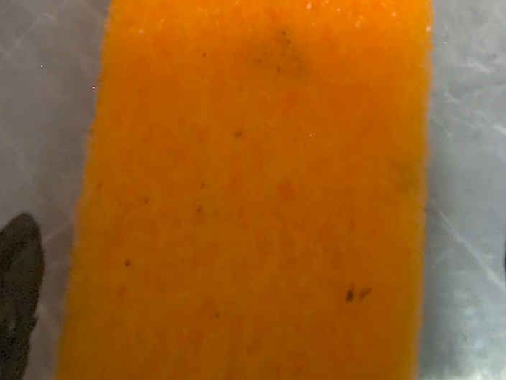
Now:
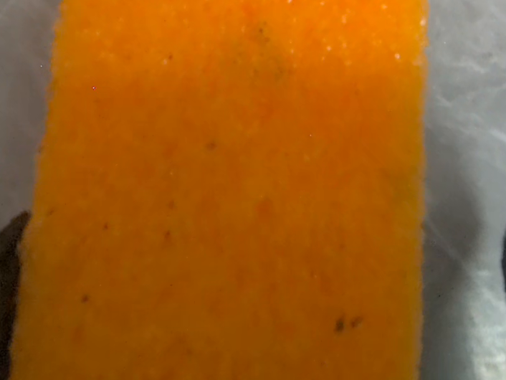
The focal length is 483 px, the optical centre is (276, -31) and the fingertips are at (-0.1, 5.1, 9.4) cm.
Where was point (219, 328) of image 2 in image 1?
[243, 294]
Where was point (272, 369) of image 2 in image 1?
[289, 332]
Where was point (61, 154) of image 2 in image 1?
[108, 136]
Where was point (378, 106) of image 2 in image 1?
[387, 102]
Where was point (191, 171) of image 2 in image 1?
[220, 155]
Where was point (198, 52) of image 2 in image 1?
[228, 51]
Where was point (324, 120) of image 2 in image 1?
[338, 113]
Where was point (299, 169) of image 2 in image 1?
[316, 156]
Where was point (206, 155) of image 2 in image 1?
[234, 141]
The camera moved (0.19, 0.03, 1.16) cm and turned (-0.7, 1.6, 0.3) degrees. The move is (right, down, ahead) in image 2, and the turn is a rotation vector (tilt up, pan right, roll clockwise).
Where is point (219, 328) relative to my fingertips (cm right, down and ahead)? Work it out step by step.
Match in image 1: (243, 294)
Lens distortion: small
With the camera's turn undone = (243, 294) rotated by (0.7, -1.6, -0.3) degrees = (231, 286)
Disparity in y = 286 - 328 = -42 px
Pixels from centre = 286 - (-31) = 317 px
Depth = (focal length · move down - pixels from centre · move ahead) / disparity = (483 · 0.03 - 317 · 1.16) / (-42) = (14.49 - 367.72) / (-42) = -353.23 / (-42) = 8.4 cm
Right of the camera ≈ -1.0 cm
Down from the camera ≈ 5.9 cm
Offset = (right, down, depth) - fingertips = (-1.0, 5.9, 8.4) - (-0.1, 5.1, 9.4) = (-0.9, 0.8, -1.0) cm
Would the fingertips close on that exact spot? yes
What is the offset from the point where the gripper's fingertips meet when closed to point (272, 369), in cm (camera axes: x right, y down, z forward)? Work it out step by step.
Match in image 1: (289, 332)
Lens distortion: small
With the camera's turn undone = (289, 332) rotated by (0.7, -1.6, -0.3) degrees = (277, 323)
Disparity in y = 323 - 369 = -46 px
Pixels from centre = 323 - (-31) = 354 px
Depth = (focal length · move down - pixels from centre · move ahead) / disparity = (483 · 0.03 - 354 · 1.16) / (-46) = (14.49 - 410.64) / (-46) = -396.15 / (-46) = 8.6 cm
Right of the camera ≈ 0.0 cm
Down from the camera ≈ 6.7 cm
Offset = (right, down, depth) - fingertips = (0.0, 6.7, 8.6) - (-0.1, 5.1, 9.4) = (0.1, 1.6, -0.8) cm
Would the fingertips close on that exact spot? maybe
